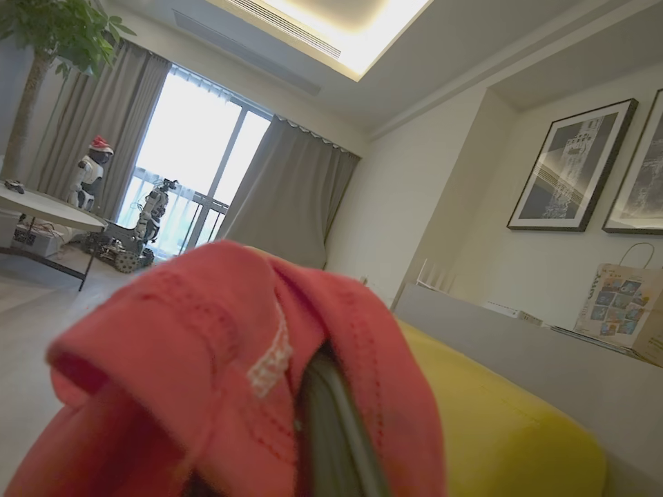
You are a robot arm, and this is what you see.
### Need to know the nearer one: pixel <30, 206> or pixel <291, 236>.
(A) pixel <291, 236>
(B) pixel <30, 206>
B

### What depth would a depth sensor at the camera report for pixel <157, 138>?
(A) 9.4 m
(B) 15.4 m
(C) 3.5 m
(D) 5.7 m
C

### Would pixel <9, 112> be farther from the viewpoint than pixel <626, 47>?
(A) Yes
(B) No
A

### I want to know how far pixel <462, 47> is from the camera.
(A) 2.4 m
(B) 1.1 m
A

### What's the straight distance from pixel <291, 236> over to pixel <30, 206>?
(A) 7.2 m
(B) 4.1 m
(C) 2.4 m
C

### Report the depth value at pixel <552, 185>.
(A) 1.9 m
(B) 5.2 m
(C) 8.5 m
(D) 3.1 m
A

